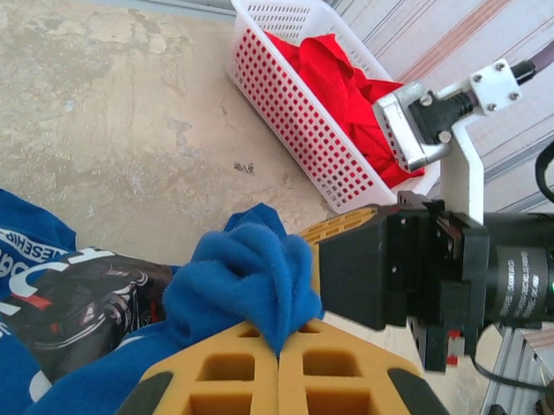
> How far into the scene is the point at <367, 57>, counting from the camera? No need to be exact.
58cm
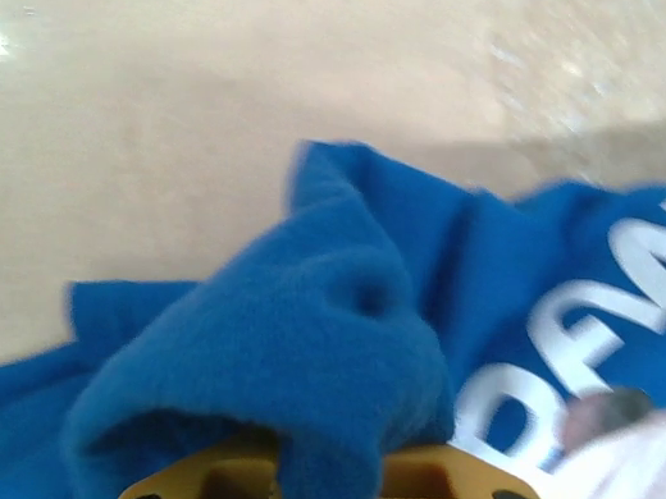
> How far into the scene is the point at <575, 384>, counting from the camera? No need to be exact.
12cm
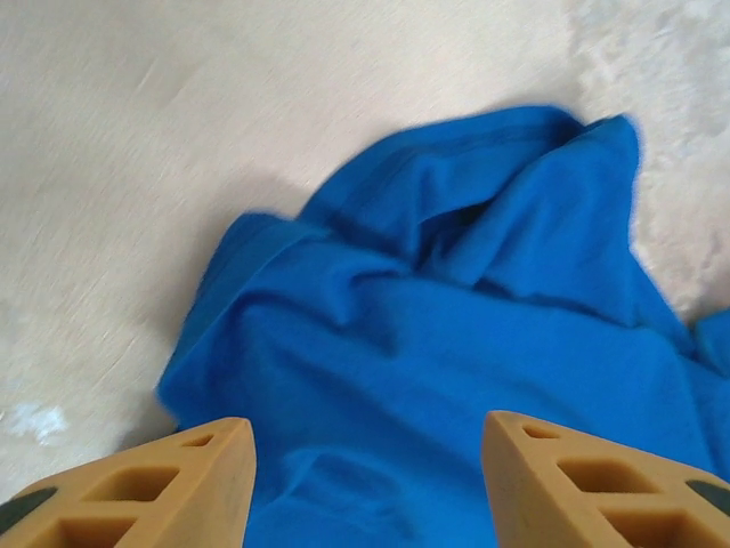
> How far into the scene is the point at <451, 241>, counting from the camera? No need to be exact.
19cm
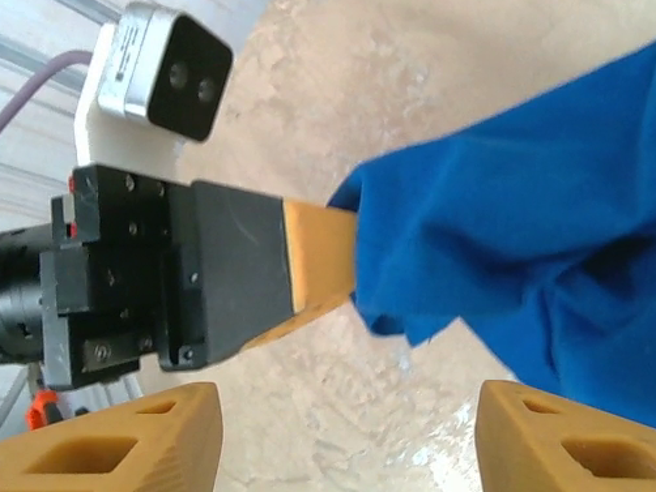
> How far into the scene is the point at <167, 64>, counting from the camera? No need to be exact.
18cm
